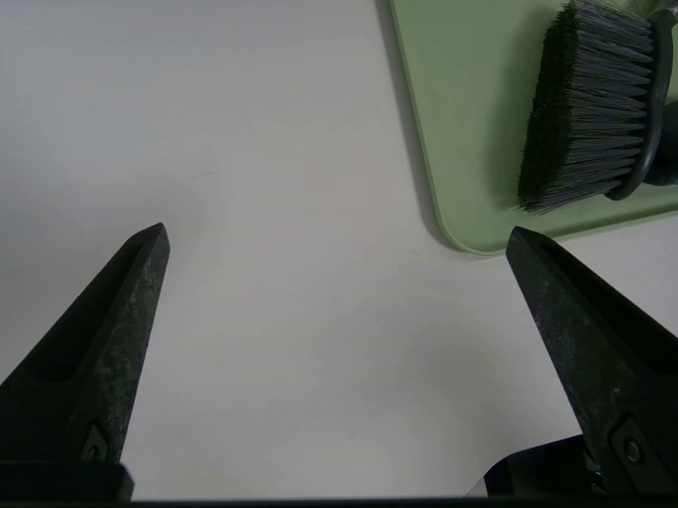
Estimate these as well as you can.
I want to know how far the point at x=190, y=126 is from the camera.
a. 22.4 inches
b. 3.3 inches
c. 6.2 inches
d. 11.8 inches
d
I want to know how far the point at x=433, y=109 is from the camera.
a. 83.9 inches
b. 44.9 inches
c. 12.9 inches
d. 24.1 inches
c
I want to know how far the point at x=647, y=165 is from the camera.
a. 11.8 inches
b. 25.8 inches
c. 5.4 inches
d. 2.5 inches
a
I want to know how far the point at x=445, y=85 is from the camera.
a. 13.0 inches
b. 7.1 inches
a
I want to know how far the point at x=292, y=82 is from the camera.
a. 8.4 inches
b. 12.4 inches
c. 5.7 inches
b
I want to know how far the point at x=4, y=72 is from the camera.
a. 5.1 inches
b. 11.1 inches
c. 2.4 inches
b
